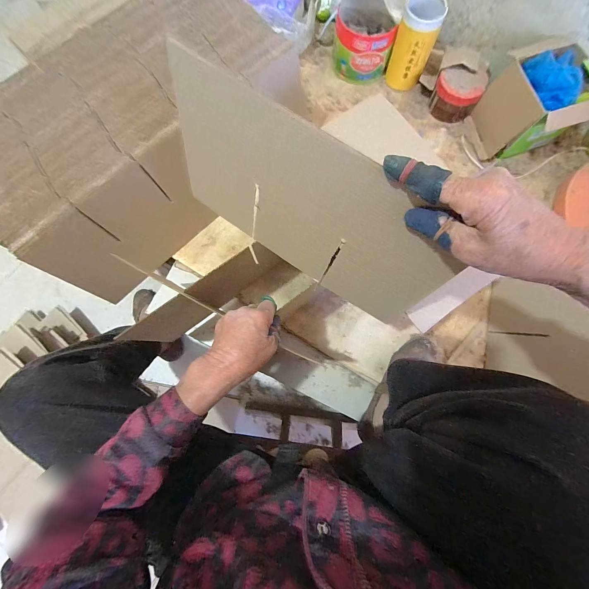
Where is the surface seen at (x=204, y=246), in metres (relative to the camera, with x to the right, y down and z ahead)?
(-0.182, -0.097, 0.558)

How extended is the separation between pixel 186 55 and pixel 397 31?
0.533 metres

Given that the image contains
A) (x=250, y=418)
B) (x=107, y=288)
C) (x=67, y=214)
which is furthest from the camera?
(x=250, y=418)

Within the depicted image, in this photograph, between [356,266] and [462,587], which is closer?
[462,587]

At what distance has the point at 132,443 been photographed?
261 mm

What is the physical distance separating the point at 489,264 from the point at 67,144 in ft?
1.800

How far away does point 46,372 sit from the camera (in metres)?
0.338

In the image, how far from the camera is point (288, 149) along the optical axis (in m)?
0.250

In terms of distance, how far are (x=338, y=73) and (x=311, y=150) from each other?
1.851 ft

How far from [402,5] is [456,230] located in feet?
2.013

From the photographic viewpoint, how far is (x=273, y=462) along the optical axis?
0.356 metres

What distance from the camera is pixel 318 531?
217mm

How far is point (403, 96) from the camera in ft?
2.016

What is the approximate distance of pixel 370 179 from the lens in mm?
229

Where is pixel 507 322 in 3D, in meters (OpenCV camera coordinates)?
(0.447, 0.058, 0.575)

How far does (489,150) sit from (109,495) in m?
0.810

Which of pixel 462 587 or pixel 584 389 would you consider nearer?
pixel 462 587

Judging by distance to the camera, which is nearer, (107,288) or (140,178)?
(140,178)

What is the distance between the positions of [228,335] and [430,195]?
0.242 m

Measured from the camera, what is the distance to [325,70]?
63.9 cm

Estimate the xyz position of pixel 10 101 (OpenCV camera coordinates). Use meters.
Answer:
(-0.428, -0.291, 0.413)

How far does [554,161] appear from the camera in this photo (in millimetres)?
565

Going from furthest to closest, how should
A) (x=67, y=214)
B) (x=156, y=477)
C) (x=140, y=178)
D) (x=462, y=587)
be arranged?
(x=140, y=178) > (x=67, y=214) > (x=156, y=477) > (x=462, y=587)
